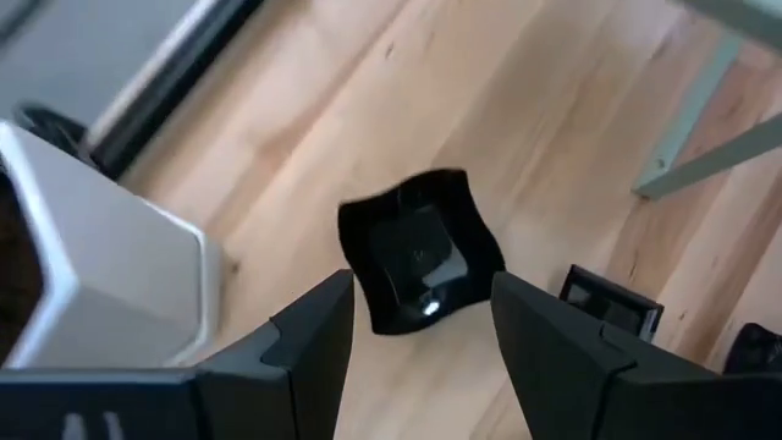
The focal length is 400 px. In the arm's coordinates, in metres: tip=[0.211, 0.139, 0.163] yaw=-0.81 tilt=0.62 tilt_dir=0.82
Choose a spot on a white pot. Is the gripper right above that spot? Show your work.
White pot: at (103, 281)
Where the gripper would land: (420, 315)
Offset right in the image ≈ -0.127 m
Offset up in the image ≈ 0.009 m
Image right, in the arm's axes = (cos(yaw), sin(yaw)) = (cos(-0.81), sin(-0.81)) = (0.689, -0.724)
Image up, in the arm's axes = (-sin(yaw), cos(yaw)) = (0.724, 0.689)
Move = offset right × image right + offset up × image up = -0.127 × (0.689, -0.724) + 0.009 × (0.724, 0.689) = (-0.081, 0.098) m
New position = tip + move = (0.211, 0.139) + (-0.081, 0.098) = (0.130, 0.237) m
Length of the move = √((-0.081)² + 0.098²) = 0.127 m
Lined up (within 0.02 m)? 0.127 ≥ 0.02, so no
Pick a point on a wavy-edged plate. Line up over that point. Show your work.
Wavy-edged plate: at (420, 251)
Where the gripper would land: (420, 315)
Offset right in the image ≈ 0.001 m
Offset up in the image ≈ 0.043 m
Image right, in the arm's axes = (cos(yaw), sin(yaw)) = (cos(-0.81), sin(-0.81)) = (0.689, -0.724)
Image up, in the arm's axes = (-sin(yaw), cos(yaw)) = (0.724, 0.689)
Move = offset right × image right + offset up × image up = 0.001 × (0.689, -0.724) + 0.043 × (0.724, 0.689) = (0.032, 0.029) m
New position = tip + move = (0.211, 0.139) + (0.032, 0.029) = (0.243, 0.168) m
Length of the move = √(0.032² + 0.029²) = 0.043 m
Lined up before the move (within 0.02 m)? 0.043 ≥ 0.02, so no
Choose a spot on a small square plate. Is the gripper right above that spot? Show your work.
Small square plate: at (611, 301)
Where the gripper would land: (420, 315)
Offset right in the image ≈ 0.126 m
Offset up in the image ≈ 0.009 m
Image right, in the arm's axes = (cos(yaw), sin(yaw)) = (cos(-0.81), sin(-0.81)) = (0.689, -0.724)
Image up, in the arm's axes = (-sin(yaw), cos(yaw)) = (0.724, 0.689)
Move = offset right × image right + offset up × image up = 0.126 × (0.689, -0.724) + 0.009 × (0.724, 0.689) = (0.093, -0.085) m
New position = tip + move = (0.211, 0.139) + (0.093, -0.085) = (0.304, 0.054) m
Length of the move = √(0.093² + (-0.085)²) = 0.126 m
Lined up (within 0.02 m)? 0.126 ≥ 0.02, so no
